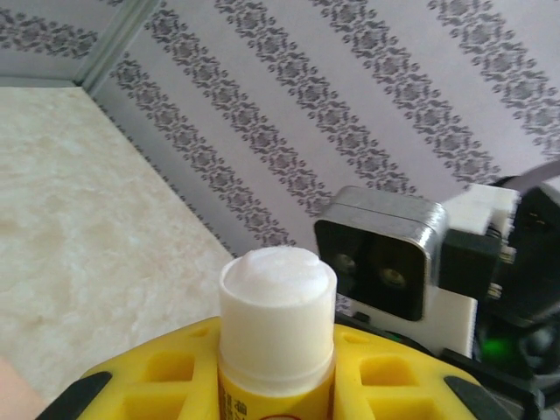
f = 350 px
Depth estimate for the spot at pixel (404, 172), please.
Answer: 66.6 centimetres.
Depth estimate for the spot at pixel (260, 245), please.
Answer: 79.0 centimetres.
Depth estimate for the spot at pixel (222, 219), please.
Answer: 79.2 centimetres.
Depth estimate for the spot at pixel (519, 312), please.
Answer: 17.3 centimetres.
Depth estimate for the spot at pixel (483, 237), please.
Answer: 11.5 centimetres.
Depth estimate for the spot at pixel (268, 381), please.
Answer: 6.0 centimetres.
